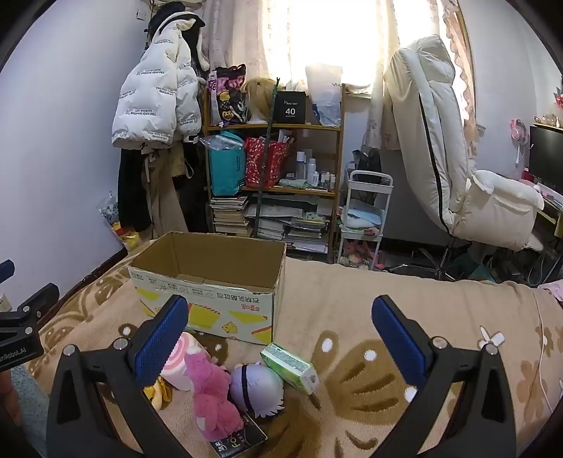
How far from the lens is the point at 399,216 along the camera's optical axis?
1.28 metres

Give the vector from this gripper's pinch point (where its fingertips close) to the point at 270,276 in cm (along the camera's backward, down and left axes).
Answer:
(-28.4, 4.4, 2.1)

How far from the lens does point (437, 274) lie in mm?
940

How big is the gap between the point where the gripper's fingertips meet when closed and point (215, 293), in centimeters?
17.2

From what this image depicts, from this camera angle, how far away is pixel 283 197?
115.5 cm

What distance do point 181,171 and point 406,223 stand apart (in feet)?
4.72

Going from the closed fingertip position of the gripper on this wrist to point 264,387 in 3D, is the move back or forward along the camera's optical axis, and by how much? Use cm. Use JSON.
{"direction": "forward", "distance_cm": 8.6}

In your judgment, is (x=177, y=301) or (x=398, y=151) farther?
(x=398, y=151)

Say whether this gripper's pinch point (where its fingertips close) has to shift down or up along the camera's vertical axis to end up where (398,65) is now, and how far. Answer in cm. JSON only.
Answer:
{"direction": "up", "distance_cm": 66.8}

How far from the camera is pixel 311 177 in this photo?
110.8 cm

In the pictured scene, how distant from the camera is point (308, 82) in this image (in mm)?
862

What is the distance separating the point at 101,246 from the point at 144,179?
52.7 centimetres

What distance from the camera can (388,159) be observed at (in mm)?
1116

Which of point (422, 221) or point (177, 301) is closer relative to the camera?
point (177, 301)

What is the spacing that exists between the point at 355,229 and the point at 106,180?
54.72 inches

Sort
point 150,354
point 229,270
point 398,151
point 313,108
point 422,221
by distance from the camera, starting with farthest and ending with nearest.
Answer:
point 422,221 > point 398,151 > point 313,108 > point 229,270 > point 150,354

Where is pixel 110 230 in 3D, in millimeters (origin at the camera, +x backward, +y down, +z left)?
(-1043, -21, 1052)

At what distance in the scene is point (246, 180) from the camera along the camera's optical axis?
1.08 metres

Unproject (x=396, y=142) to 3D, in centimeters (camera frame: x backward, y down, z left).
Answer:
(-98.9, -49.9, -62.8)

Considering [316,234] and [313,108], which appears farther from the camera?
[316,234]

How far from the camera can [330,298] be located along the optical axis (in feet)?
1.37

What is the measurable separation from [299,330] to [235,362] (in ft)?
0.40

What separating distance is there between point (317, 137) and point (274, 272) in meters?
1.02

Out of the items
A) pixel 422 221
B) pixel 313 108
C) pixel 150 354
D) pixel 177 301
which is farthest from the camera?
pixel 422 221

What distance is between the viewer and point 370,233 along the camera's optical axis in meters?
0.88

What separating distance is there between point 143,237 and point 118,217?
196 millimetres

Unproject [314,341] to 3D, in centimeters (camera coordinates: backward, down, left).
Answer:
(-32.3, 17.5, -5.5)
